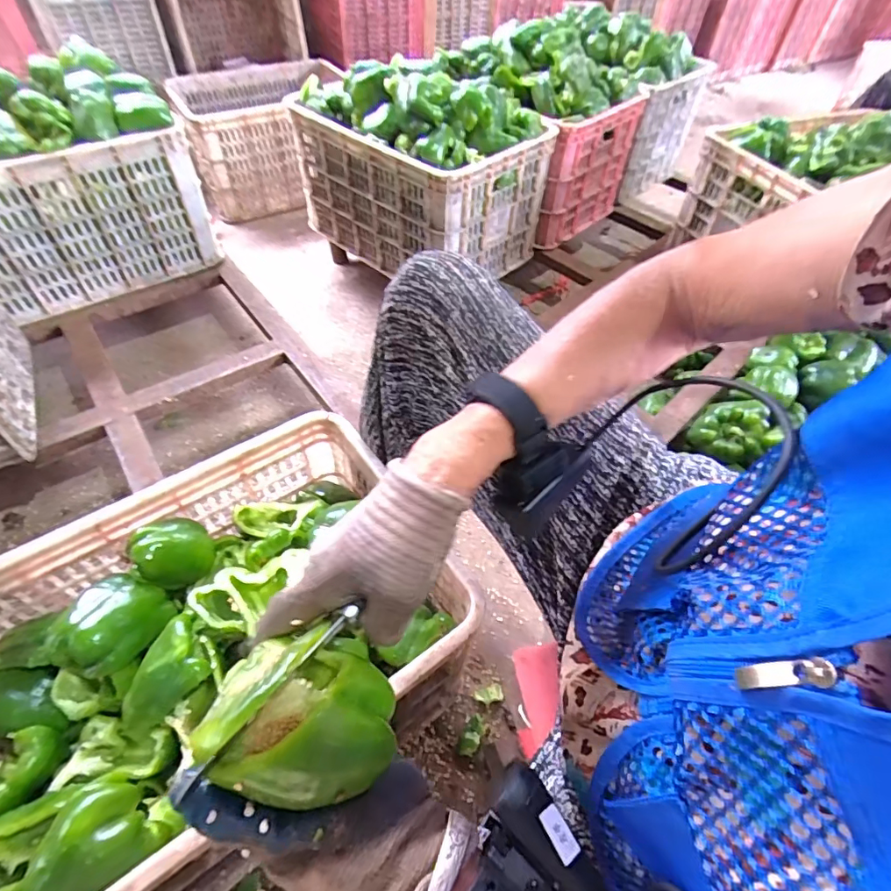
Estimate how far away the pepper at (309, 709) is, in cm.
25.9
